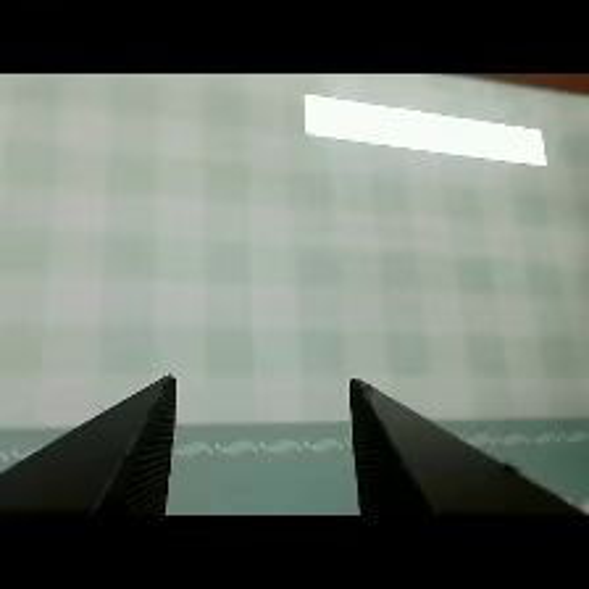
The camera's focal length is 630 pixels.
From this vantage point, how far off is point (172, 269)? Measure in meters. 0.492 m.
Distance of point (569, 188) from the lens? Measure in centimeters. 64.0 cm.
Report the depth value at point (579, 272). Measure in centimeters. 61.1 cm.
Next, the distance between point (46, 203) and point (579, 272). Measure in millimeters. 489 mm.
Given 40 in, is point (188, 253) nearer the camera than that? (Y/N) Y.
